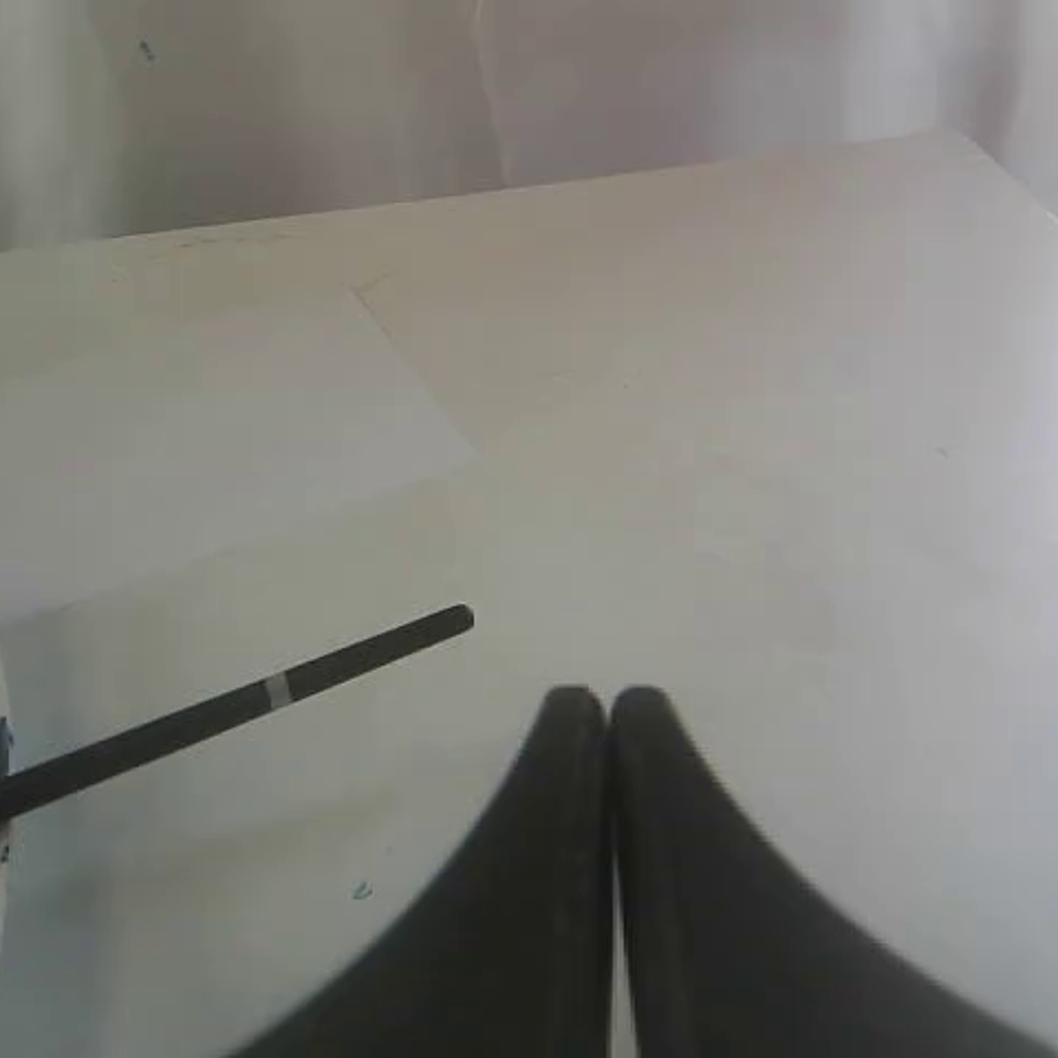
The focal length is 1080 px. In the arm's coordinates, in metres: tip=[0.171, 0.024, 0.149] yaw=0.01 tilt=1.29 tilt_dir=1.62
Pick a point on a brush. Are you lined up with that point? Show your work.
Brush: at (217, 715)
Where the gripper would land if lowered vertically: below the image
Gap right in the image: about -0.114 m
Gap up in the image: about 0.128 m
Image right, in the arm's axes = (cos(yaw), sin(yaw)) = (cos(0.01), sin(0.01)) = (1.000, 0.010)
Image up, in the arm's axes = (-sin(yaw), cos(yaw)) = (-0.010, 1.000)
Move = gap right * image right + gap up * image up = -0.114 * (1.000, 0.010) + 0.128 * (-0.010, 1.000) = (-0.115, 0.127) m
Target = tip + move = (0.171, 0.024) + (-0.115, 0.127) = (0.056, 0.151) m
Length of the move = sqrt((-0.115)^2 + 0.127^2) = 0.171 m
Lined up (within 0.02 m)? 0.171 >= 0.02, so no
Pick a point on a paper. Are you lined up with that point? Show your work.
Paper: at (173, 441)
Where the gripper would land if lowered vertically: below the image
Gap right in the image: about -0.201 m
Gap up in the image: about 0.327 m
Image right, in the arm's axes = (cos(yaw), sin(yaw)) = (cos(0.01), sin(0.01)) = (1.000, 0.010)
Image up, in the arm's axes = (-sin(yaw), cos(yaw)) = (-0.010, 1.000)
Move = gap right * image right + gap up * image up = -0.201 * (1.000, 0.010) + 0.327 * (-0.010, 1.000) = (-0.204, 0.325) m
Target = tip + move = (0.171, 0.024) + (-0.204, 0.325) = (-0.033, 0.349) m
Length of the move = sqrt((-0.204)^2 + 0.325^2) = 0.384 m
Lined up (within 0.02 m)? 0.384 >= 0.02, so no
